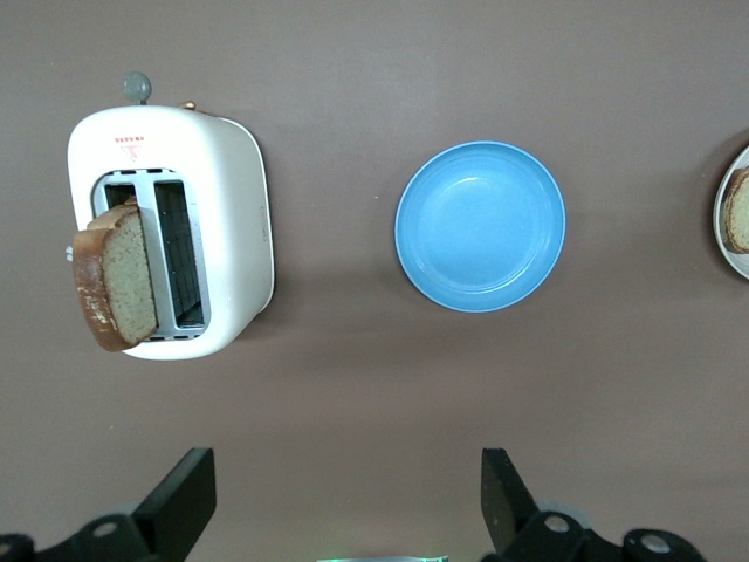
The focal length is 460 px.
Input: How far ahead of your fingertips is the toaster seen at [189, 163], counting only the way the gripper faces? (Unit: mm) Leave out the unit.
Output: 219
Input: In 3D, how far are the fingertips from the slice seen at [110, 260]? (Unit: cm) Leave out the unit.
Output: 26.3
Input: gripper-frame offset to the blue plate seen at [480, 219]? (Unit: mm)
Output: right: 131 / up: 108 / forward: 386
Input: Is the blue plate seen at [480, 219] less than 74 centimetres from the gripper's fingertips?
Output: yes
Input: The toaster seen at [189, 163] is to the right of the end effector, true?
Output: no
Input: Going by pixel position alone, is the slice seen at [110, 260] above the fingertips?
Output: yes
